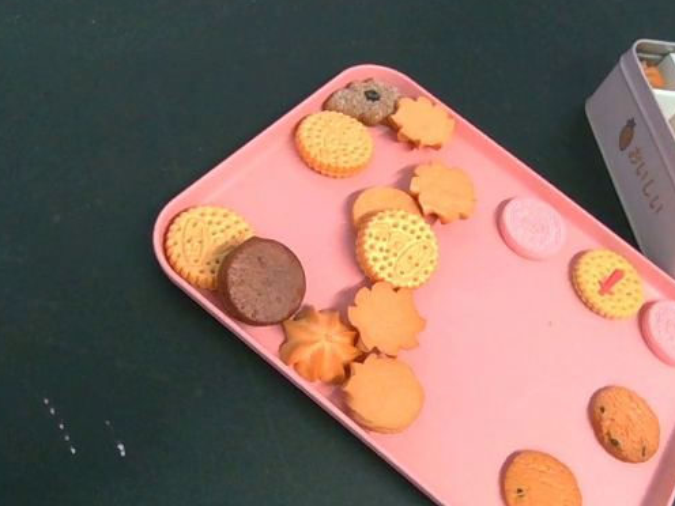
**Which one is physically more compact, the pink tray at pixel (517,354) or the orange cookie at pixel (384,317)?**
orange cookie

**Compared with 80 millimeters, is the dark brown cookie at pixel (260,272) wider? Return a boolean.**
false

**Consider the dark brown cookie at pixel (260,272). Is the orange cookie at pixel (384,317) to its right or its left in the image?**
right

**right or left: where does the pink tray at pixel (517,354) have to go to get to the dark brown cookie at pixel (260,272)?**
left

**vertically in the picture, does the dark brown cookie at pixel (260,272) go down or up to reach the pink tray at pixel (517,354)?**
down

